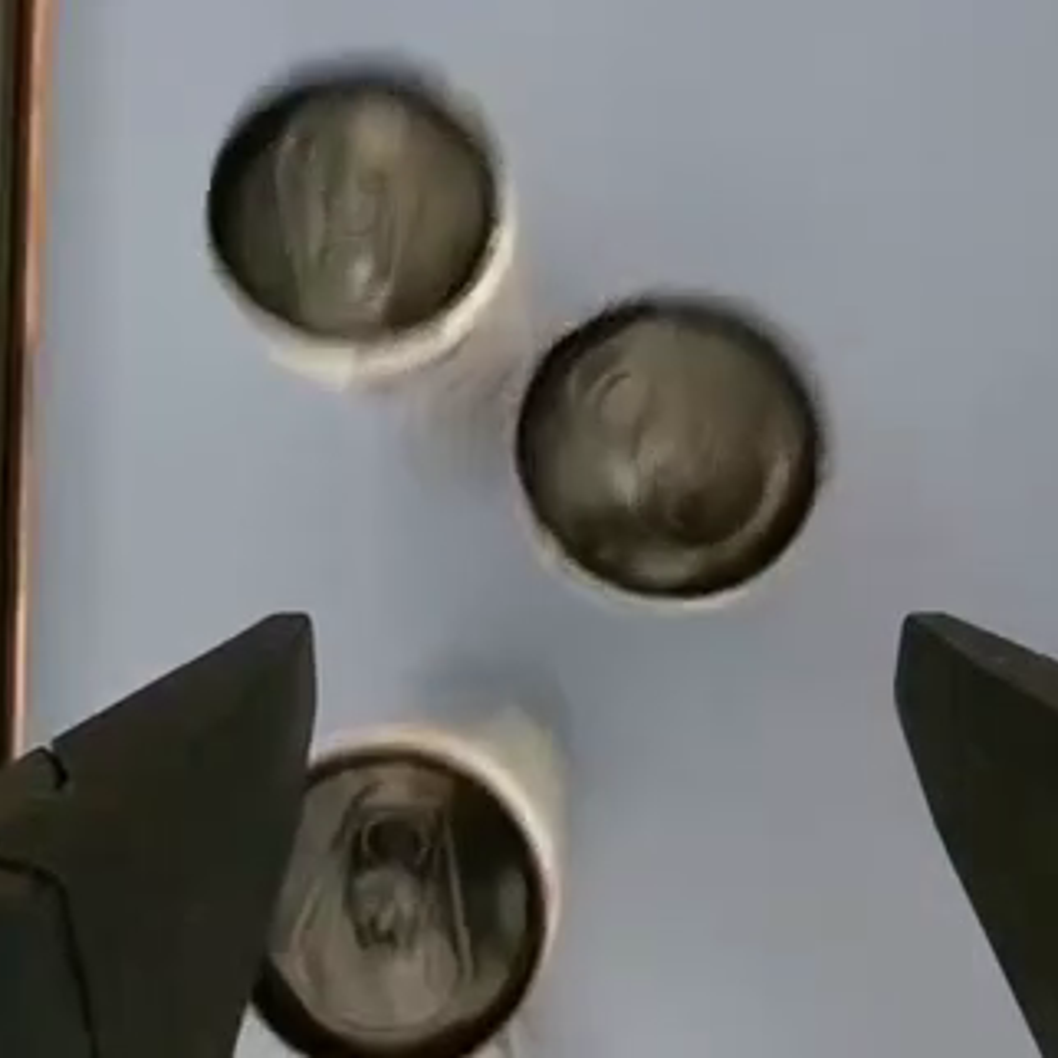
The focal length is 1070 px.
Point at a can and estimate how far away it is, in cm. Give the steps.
Position in the image: (356, 185)
Edge pixels: (212, 244), (513, 214)
Size in the image = sqrt((513 - 212)^2 + (244 - 214)^2) = 302 px
Physical size ≈ 5.4 cm
Distance from the camera = focal length * physical size / size in the image = 1070 * 5.4 / 302 = 19.1 cm
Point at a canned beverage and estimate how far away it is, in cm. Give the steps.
Position in the image: (671, 415)
Edge pixels: (518, 434), (819, 464)
Size in the image = sqrt((819 - 518)^2 + (464 - 434)^2) = 302 px
Physical size ≈ 5.1 cm
Distance from the camera = focal length * physical size / size in the image = 1070 * 5.1 / 302 = 18.1 cm
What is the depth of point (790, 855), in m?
0.32
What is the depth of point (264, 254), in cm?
19.0
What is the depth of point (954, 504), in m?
0.33
